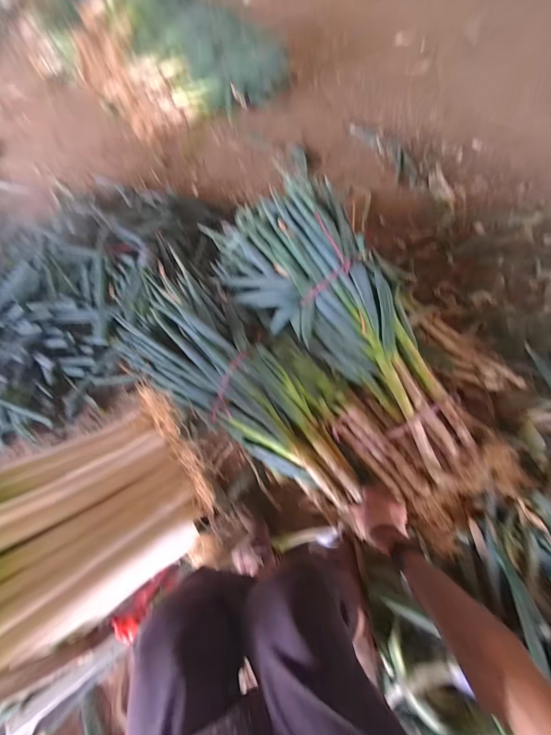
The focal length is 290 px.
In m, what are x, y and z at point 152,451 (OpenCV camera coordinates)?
(-0.207, 0.139, 0.493)

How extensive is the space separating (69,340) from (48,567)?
80.2 centimetres

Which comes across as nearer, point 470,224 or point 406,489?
point 406,489

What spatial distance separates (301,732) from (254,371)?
606 millimetres

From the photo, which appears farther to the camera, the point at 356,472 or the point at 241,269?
the point at 241,269

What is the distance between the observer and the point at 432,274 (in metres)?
1.087

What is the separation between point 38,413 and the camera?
3.010 feet

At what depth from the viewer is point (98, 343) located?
3.344ft

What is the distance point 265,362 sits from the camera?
0.807 m

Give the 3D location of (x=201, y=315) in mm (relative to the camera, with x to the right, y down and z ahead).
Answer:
(-213, -152, 837)

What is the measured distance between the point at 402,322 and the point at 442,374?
0.183 metres

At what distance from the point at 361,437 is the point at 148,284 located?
808 mm

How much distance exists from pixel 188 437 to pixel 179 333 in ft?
1.574

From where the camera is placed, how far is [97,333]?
40.32 inches

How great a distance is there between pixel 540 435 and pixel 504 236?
0.908 metres

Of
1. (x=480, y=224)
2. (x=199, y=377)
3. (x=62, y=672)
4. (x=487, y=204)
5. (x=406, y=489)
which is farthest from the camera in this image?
(x=487, y=204)

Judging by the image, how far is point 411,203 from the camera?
4.426 feet

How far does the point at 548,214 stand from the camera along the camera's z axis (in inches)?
53.47

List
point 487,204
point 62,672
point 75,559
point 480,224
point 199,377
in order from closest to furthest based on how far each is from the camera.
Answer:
point 75,559, point 62,672, point 199,377, point 480,224, point 487,204

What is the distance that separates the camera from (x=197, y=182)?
160.4 cm

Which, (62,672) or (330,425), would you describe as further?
(330,425)

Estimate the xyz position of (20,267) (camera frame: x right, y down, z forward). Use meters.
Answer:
(-0.939, -0.371, 1.058)

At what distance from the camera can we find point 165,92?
1.937 metres
